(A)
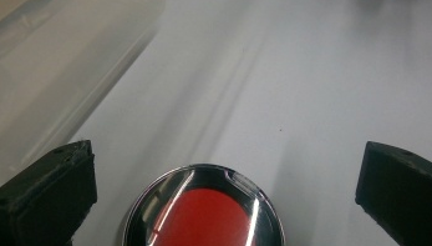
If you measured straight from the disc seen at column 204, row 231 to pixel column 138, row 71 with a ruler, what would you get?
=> 9.9 cm
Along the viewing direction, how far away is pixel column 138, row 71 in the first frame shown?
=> 15.8 cm
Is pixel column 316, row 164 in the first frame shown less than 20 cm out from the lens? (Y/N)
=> Y
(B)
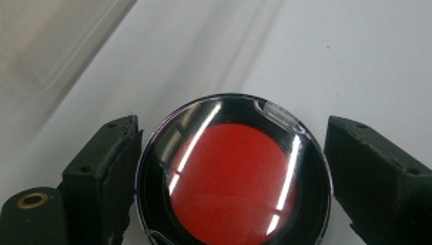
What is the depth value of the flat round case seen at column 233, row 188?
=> 8.3 cm
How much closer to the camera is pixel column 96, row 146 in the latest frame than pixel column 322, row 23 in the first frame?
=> 12.6 cm
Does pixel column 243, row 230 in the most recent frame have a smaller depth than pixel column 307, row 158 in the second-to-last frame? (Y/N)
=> Y
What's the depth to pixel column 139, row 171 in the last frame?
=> 8.3 cm
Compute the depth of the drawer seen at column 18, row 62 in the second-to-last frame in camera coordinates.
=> 15.0 cm
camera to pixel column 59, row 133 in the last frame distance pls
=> 12.1 cm
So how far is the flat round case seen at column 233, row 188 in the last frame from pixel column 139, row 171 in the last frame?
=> 2.6 cm
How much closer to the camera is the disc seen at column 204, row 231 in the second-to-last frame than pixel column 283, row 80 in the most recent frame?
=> 3.0 cm
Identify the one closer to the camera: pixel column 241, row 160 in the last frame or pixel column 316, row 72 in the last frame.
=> pixel column 241, row 160 in the last frame
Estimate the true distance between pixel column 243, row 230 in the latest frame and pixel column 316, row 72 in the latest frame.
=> 8.6 cm
